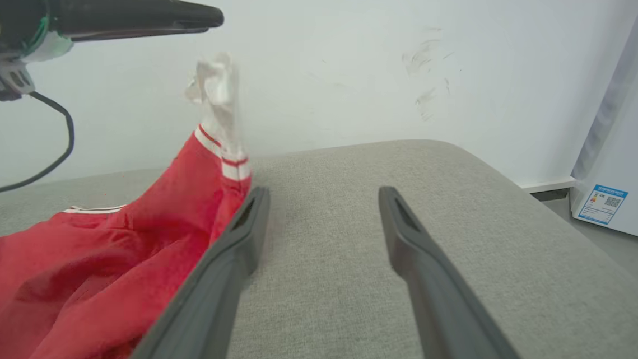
[request] How much farther away does the point at (350, 192) sit than the point at (55, 344)?
(A) 38 cm
(B) 18 cm
[reply] B
[request] Work out whether the point at (317, 125) or the point at (581, 163) is the more distant one.
(A) the point at (581, 163)
(B) the point at (317, 125)
[reply] A
[request] From this vantage point, how far off is the point at (535, 228)?
(A) 15 cm
(B) 4 cm
(C) 8 cm
(D) 27 cm
[reply] D
[request] How far back from the lens is the point at (268, 350)?
(A) 36 cm
(B) 71 cm
(C) 18 cm
[reply] C
[request] distance camera the point at (579, 177)
(A) 22 cm
(B) 42 cm
(C) 78 cm
(D) 12 cm
[reply] C
